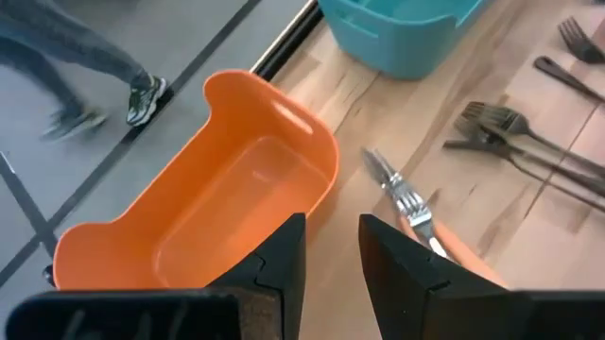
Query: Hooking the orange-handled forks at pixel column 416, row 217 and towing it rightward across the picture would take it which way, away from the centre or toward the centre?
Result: away from the centre
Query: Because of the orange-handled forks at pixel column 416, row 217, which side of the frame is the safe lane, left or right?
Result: left
